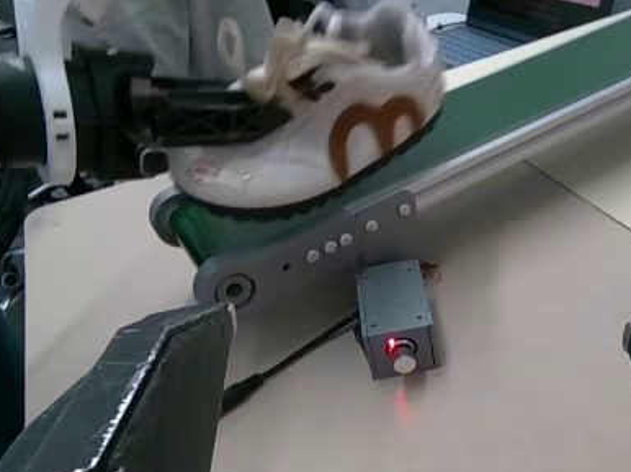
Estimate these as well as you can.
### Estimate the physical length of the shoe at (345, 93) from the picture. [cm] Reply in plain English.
The physical length of the shoe at (345, 93) comes to roughly 15.3 centimeters.

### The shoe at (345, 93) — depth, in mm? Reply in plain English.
The distance between the lens and the shoe at (345, 93) is 327 millimeters.

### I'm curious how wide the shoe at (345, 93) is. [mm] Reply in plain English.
Measured across, the shoe at (345, 93) comes to 79 millimeters.

